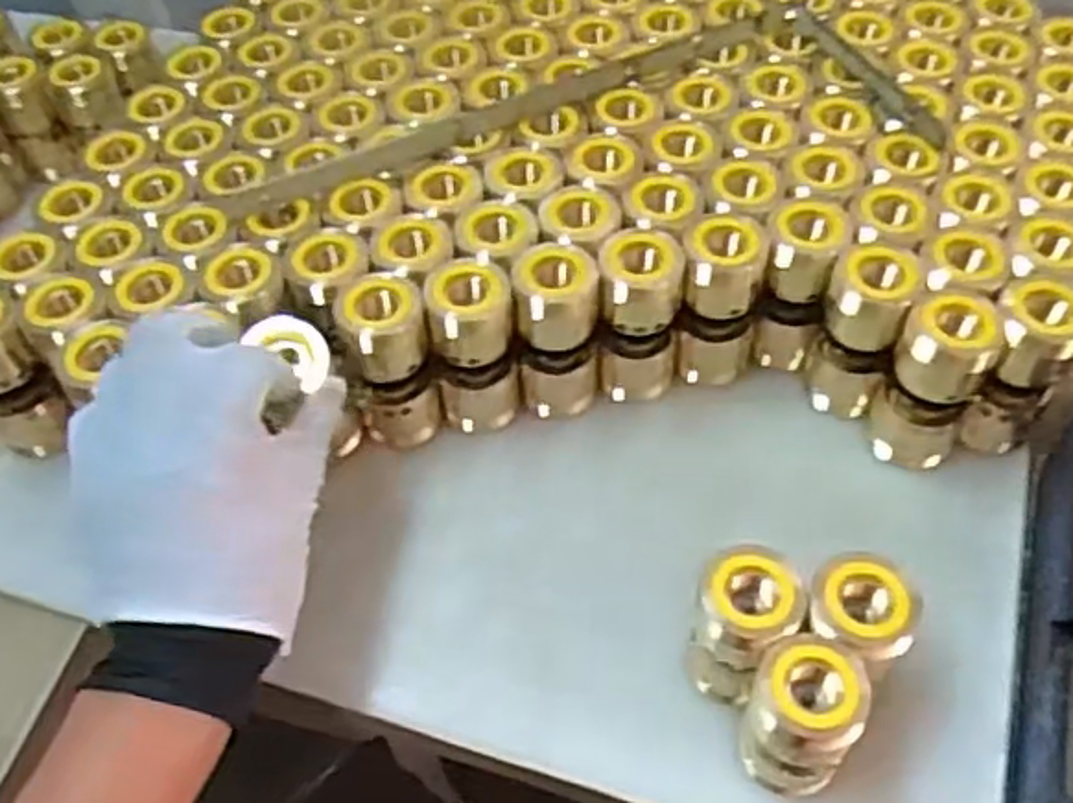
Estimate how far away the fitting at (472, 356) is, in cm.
51.7
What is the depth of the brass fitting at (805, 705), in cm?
41.0
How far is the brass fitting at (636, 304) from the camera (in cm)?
52.2
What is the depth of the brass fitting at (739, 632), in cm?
42.9
